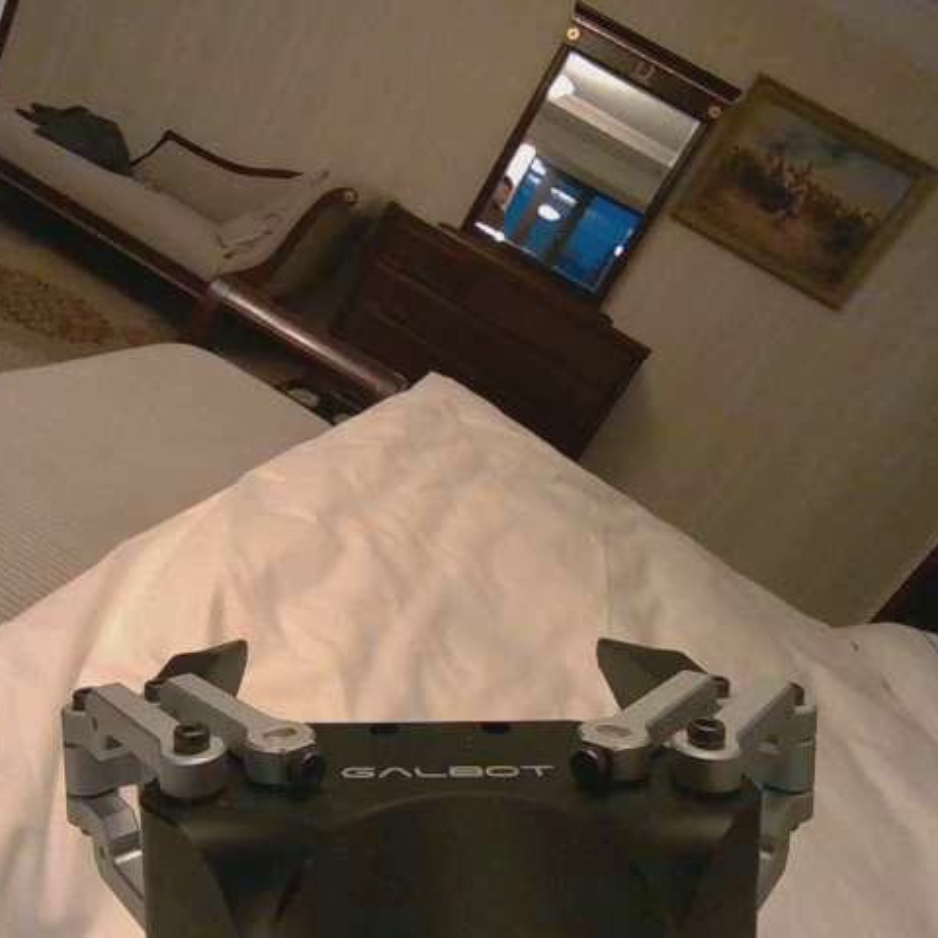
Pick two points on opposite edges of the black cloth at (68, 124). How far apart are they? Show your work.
Physical size ≈ 46.6 cm
Opposite edges: (32, 106), (130, 155)
Apparent size = √((130 − 32)² + (155 − 106)²) = 110 px
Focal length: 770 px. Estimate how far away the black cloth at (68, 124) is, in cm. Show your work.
Depth = focal length × physical size / apparent size = 770 × 46.6 / 110 = 326.2 cm
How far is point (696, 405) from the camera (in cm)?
331.3
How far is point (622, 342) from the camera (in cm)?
286.2
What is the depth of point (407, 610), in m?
0.672
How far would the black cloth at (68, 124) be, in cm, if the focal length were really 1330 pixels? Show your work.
Depth = focal length × physical size / apparent size = 1330 × 46.6 / 110 = 563.4 cm
